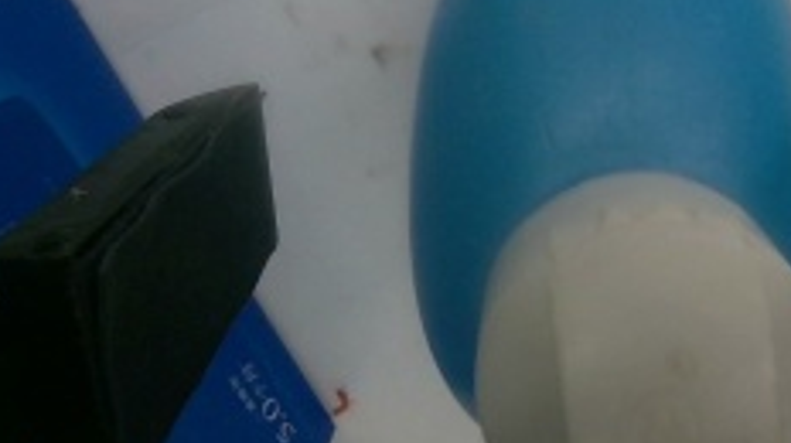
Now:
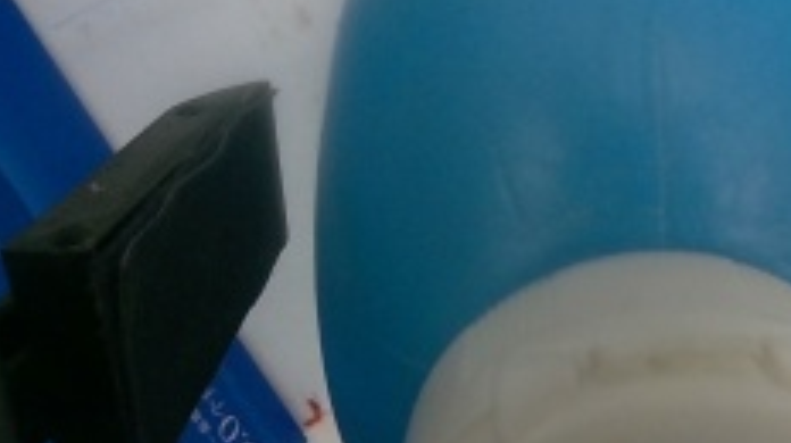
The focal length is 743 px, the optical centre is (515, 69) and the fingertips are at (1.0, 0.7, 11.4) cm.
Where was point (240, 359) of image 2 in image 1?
[274, 349]
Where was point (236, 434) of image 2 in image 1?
[277, 414]
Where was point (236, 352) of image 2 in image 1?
[270, 343]
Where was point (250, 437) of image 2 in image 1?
[288, 418]
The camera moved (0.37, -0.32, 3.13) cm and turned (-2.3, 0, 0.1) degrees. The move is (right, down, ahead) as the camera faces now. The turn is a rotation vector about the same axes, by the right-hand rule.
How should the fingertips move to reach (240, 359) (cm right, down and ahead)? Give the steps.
In image 1: (274, 349)
Lens distortion: small
Corrected for the turn = (274, 349) rotated by (2.3, 0, -0.1) degrees = (278, 316)
Disparity in y = 316 - 359 = -43 px
Pixels from centre = 316 - 69 = 247 px
Depth = (focal length * move down - pixels from centre * move ahead) / disparity = (743 * (-0.32) - 247 * 3.13) / (-43) = (-237.76 - 773.11) / (-43) = -1010.87 / (-43) = 23.5 cm
Right of the camera: about -8.8 cm
Down from the camera: about 9.3 cm
From the fingertips = (right, down, depth) - fingertips = (-8.8, 9.3, 23.5) - (1.0, 0.7, 11.4) = (-9.8, 8.6, 12.1) cm
Would the fingertips close on that exact spot? no
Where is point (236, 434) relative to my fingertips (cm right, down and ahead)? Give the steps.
In image 1: (277, 414)
Lens distortion: small
Corrected for the turn = (277, 414) rotated by (2.3, 0, -0.1) degrees = (282, 379)
Disparity in y = 379 - 434 = -55 px
Pixels from centre = 379 - 69 = 310 px
Depth = (focal length * move down - pixels from centre * move ahead) / disparity = (743 * (-0.32) - 310 * 3.13) / (-55) = (-237.76 - 970.3) / (-55) = -1208.06 / (-55) = 22.0 cm
Right of the camera = (x - centre x) * depth / focal length = (236 - 515) * 22.0 / 743 = -8.3 cm
Down from the camera = (y - centre y) * depth / focal length = (434 - 69) * 22.0 / 743 = 10.8 cm
From the fingertips = (right, down, depth) - fingertips = (-8.3, 10.8, 22.0) - (1.0, 0.7, 11.4) = (-9.3, 10.1, 10.6) cm
Would the fingertips close on that exact spot? no
